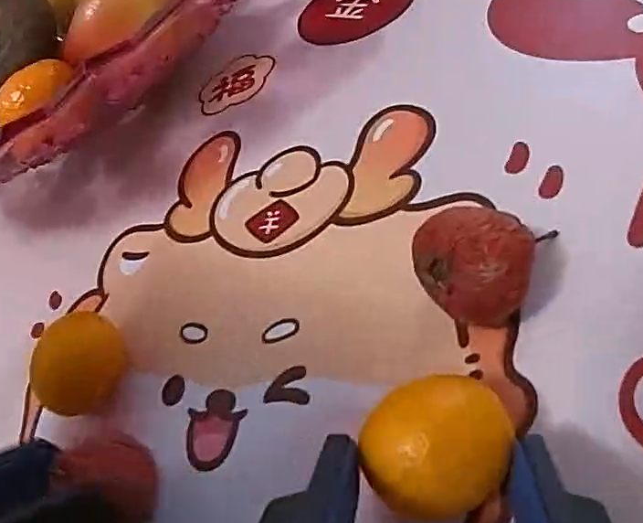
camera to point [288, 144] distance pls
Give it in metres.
About 0.211 metres from the camera.
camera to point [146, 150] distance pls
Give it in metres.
About 0.243 metres from the camera.
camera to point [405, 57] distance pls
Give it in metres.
About 0.215 metres from the camera.
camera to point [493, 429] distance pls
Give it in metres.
About 0.108 metres from the camera.
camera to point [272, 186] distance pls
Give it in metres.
About 0.202 metres from the camera.
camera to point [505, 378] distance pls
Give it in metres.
About 0.137 metres from the camera.
